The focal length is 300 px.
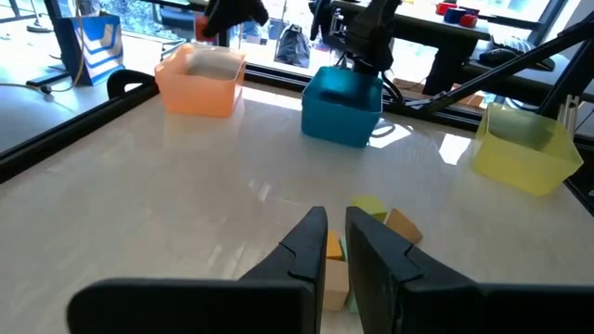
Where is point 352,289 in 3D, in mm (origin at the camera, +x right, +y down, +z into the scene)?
(44, 100, 253)

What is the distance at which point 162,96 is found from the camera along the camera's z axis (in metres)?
0.476

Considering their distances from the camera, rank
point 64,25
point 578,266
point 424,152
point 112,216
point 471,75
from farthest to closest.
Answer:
1. point 64,25
2. point 471,75
3. point 424,152
4. point 578,266
5. point 112,216

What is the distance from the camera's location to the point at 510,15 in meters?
2.498

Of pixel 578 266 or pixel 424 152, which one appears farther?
pixel 424 152

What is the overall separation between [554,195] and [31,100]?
9.427 feet

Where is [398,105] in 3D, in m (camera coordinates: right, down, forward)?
(0.201, -0.133, 0.611)

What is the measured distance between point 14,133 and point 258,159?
7.004 ft

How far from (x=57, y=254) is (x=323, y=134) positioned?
35.8 centimetres

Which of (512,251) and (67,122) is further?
(67,122)

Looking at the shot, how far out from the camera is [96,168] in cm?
36.1

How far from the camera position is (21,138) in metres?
1.739

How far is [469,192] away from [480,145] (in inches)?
3.41

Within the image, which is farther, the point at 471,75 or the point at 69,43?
the point at 69,43

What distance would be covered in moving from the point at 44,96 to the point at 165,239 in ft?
8.599

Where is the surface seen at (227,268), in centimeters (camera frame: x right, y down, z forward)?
(-6.5, 8.9, 27.4)

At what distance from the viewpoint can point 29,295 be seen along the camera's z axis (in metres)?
0.231

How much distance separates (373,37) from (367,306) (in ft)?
1.809

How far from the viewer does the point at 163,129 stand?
0.453m

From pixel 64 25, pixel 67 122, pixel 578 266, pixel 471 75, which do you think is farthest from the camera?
pixel 64 25

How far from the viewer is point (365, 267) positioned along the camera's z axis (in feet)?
0.255

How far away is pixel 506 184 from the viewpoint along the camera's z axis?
1.505ft

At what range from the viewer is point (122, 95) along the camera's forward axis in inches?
19.47
